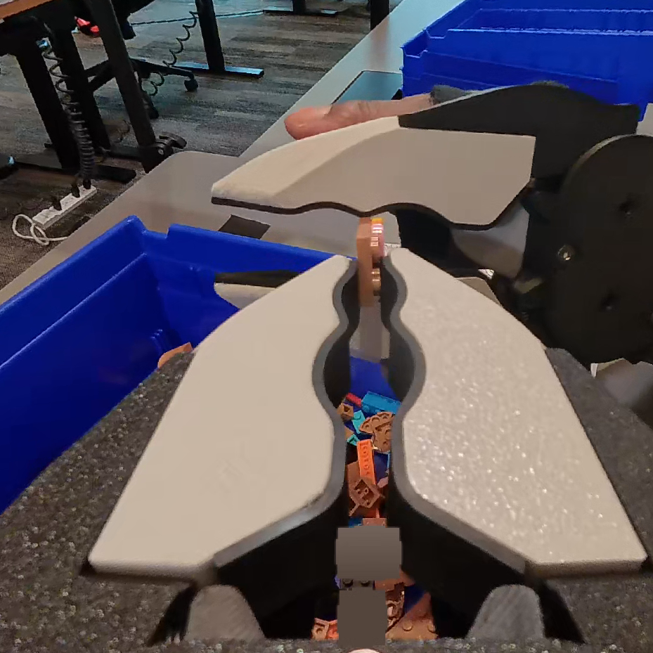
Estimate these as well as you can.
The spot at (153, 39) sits 3.75m from the camera.
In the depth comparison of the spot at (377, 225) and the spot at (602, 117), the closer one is the spot at (377, 225).
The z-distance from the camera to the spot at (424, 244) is 0.19m.
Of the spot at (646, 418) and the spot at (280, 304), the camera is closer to the spot at (280, 304).
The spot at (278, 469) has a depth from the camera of 0.08m.
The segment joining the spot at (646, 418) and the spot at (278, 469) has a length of 0.38m.
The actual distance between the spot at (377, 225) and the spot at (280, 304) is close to 0.04m.
